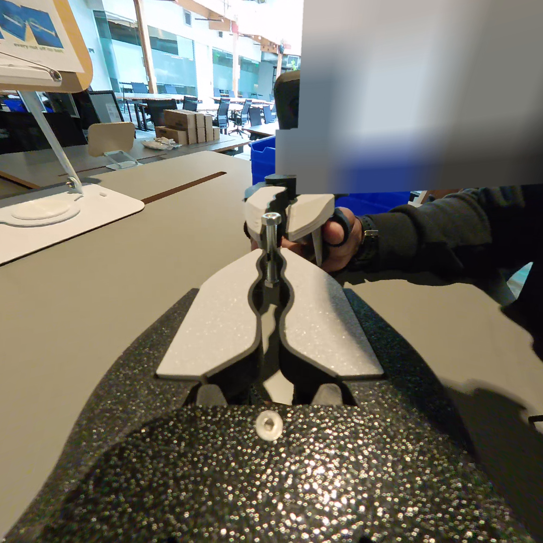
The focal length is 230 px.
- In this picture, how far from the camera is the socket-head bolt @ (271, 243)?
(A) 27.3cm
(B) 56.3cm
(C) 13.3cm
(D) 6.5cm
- C
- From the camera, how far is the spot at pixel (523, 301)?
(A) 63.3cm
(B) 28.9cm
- B
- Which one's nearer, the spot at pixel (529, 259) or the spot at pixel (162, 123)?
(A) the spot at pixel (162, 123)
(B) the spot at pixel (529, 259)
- B
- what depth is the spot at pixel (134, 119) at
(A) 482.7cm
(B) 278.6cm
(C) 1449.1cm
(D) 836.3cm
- A
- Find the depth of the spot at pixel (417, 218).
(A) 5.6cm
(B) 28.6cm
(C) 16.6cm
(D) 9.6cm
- B
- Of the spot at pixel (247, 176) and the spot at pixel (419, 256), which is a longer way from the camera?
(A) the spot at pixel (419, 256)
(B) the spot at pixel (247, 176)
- B
